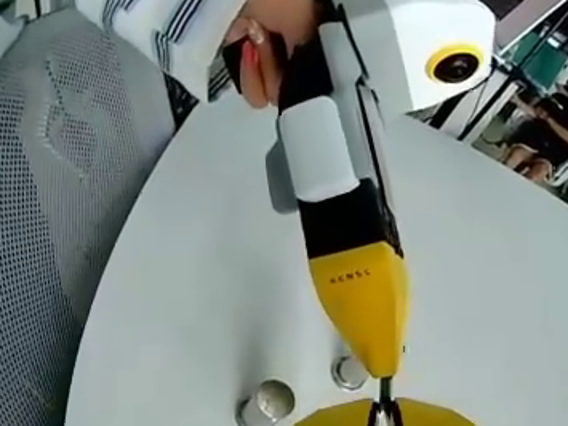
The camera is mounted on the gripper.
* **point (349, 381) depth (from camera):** 8 inches.
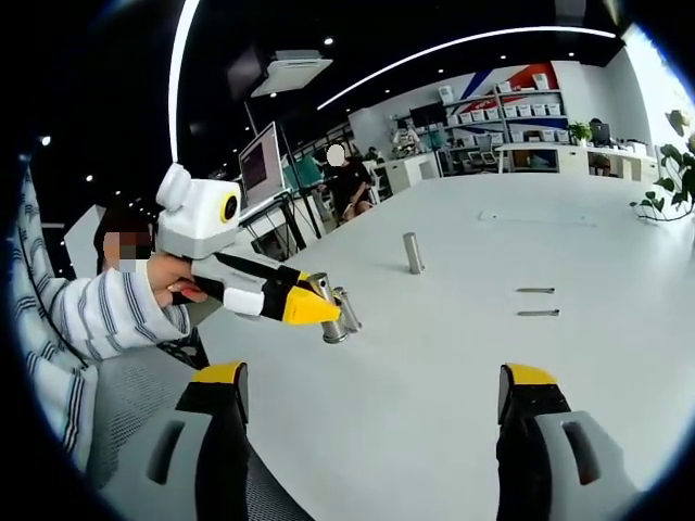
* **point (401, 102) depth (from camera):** 186 inches.
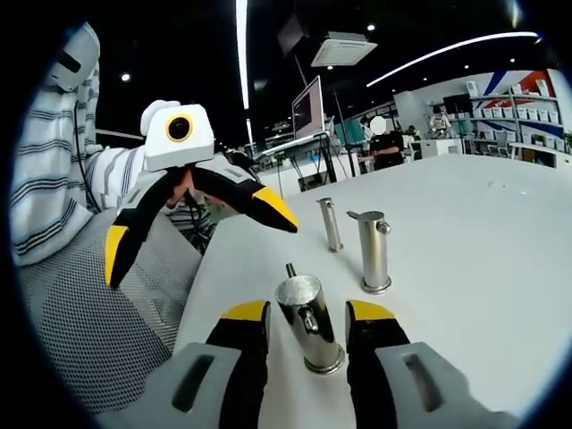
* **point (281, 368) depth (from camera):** 4 inches.
